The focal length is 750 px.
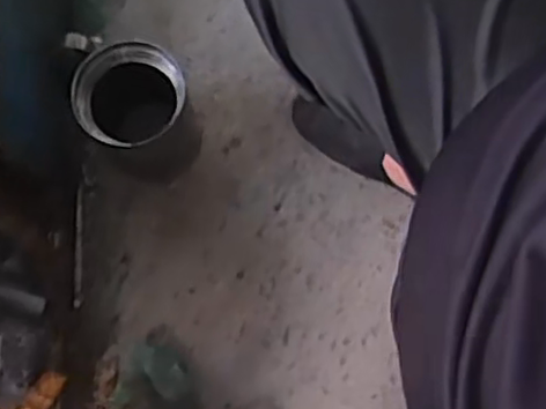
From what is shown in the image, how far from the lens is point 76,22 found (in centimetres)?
100.1

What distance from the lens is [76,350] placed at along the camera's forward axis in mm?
903

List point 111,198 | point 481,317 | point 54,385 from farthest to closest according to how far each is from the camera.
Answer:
1. point 111,198
2. point 54,385
3. point 481,317

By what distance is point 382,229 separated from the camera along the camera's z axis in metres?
0.942

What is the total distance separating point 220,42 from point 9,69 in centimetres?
31.1

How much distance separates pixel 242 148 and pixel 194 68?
128 millimetres

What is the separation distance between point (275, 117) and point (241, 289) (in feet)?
0.741

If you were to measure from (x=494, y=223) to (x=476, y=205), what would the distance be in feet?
0.060

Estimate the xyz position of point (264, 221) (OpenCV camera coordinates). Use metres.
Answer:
(-0.011, 0.020, 0.950)

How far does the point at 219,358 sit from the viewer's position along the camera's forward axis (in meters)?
0.892

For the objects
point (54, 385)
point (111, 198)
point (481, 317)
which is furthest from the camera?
point (111, 198)

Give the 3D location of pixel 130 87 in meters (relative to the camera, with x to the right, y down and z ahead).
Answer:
(-0.187, -0.155, 0.980)

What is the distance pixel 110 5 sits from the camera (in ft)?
3.324

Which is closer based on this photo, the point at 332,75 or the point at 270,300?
the point at 332,75

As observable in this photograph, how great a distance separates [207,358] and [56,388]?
0.566 feet

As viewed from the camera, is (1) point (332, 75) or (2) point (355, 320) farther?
(2) point (355, 320)

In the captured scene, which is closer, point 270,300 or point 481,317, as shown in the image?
point 481,317

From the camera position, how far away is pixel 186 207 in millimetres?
959

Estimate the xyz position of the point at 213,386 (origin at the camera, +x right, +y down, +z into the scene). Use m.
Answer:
(-0.069, 0.212, 0.899)

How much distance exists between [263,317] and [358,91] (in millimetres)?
452

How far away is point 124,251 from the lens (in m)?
0.941

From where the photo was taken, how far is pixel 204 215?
0.958 m

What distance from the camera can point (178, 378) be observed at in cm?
89.9
